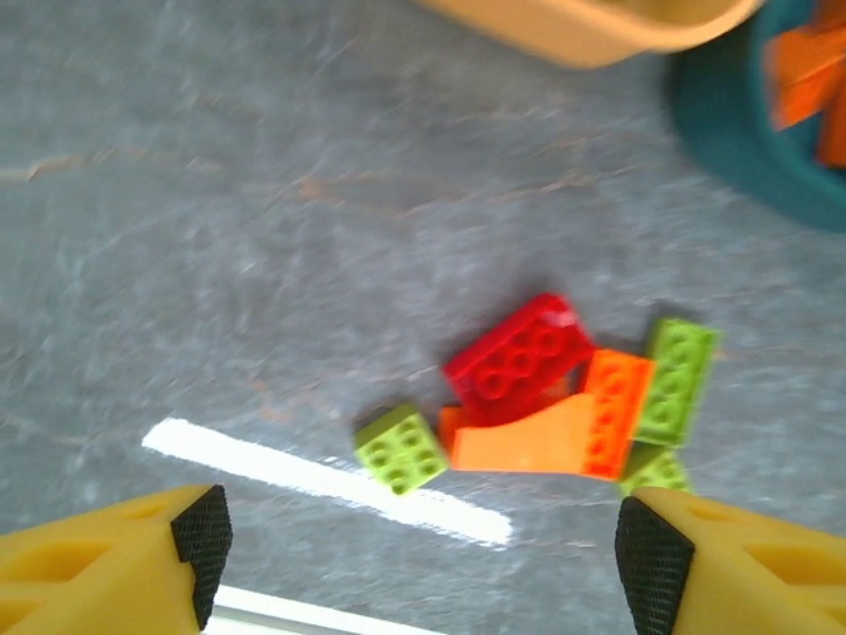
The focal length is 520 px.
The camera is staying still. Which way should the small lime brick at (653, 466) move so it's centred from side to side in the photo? Left.
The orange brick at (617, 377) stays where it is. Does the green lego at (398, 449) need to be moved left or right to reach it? Right.
